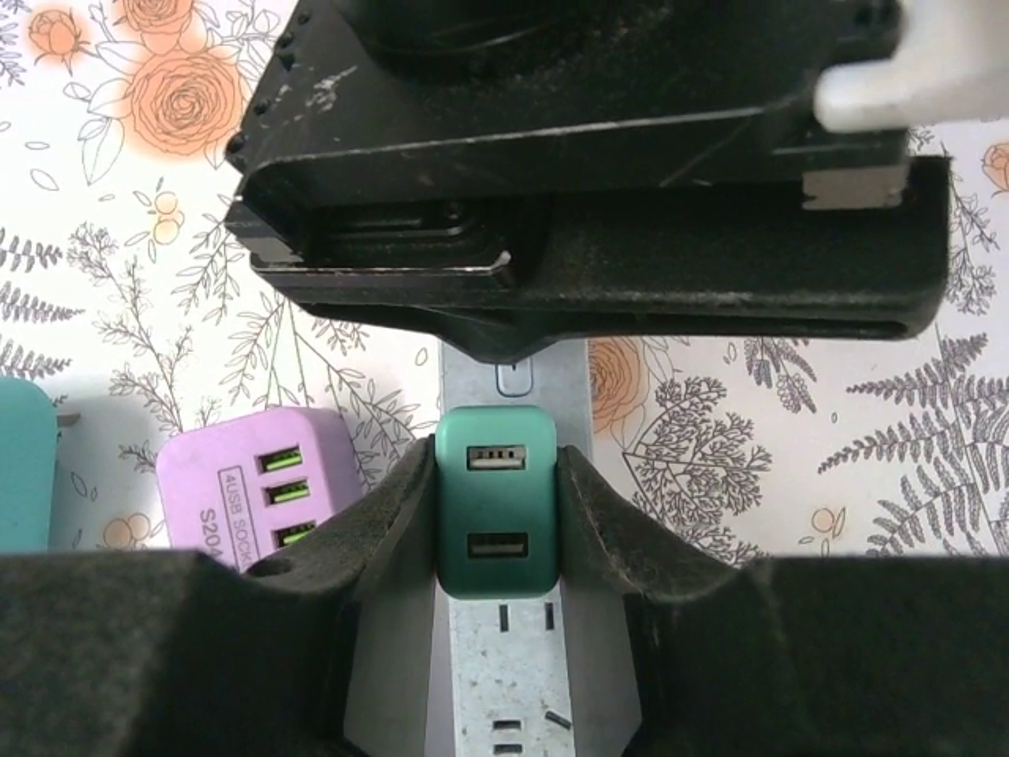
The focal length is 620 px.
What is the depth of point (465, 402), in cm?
17.7
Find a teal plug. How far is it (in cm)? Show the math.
Location: (495, 450)
Opposite edges: (494, 405), (499, 596)
Size in the image = √((499 - 494)² + (596 - 405)²) = 191 px
Physical size ≈ 3.9 cm
Depth = focal length · physical size / size in the image = 620 · 3.9 / 191 = 12.7 cm
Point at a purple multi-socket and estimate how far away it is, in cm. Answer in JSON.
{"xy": [249, 481], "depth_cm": 17.7}
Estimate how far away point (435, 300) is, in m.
0.096
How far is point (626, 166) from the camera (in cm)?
6.7
